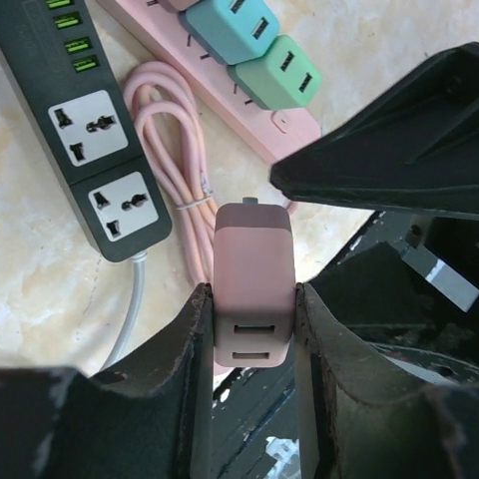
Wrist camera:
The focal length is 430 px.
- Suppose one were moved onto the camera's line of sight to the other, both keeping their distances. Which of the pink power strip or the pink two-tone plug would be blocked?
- The pink power strip.
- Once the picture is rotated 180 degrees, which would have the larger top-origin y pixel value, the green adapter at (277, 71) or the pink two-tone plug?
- The green adapter.
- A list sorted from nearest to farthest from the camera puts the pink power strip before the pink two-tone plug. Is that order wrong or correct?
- Wrong.
